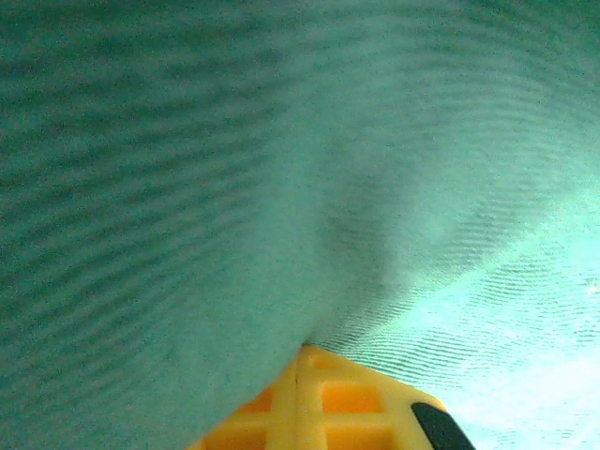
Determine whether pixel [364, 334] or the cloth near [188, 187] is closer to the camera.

The cloth near [188, 187], I think.

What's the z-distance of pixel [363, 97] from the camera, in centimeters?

It's about 6 centimeters away.

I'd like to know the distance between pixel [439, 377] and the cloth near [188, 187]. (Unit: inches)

It's about 4 inches.

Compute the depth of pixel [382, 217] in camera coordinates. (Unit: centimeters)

It's 8 centimeters away.

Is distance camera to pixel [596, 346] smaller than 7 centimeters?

No

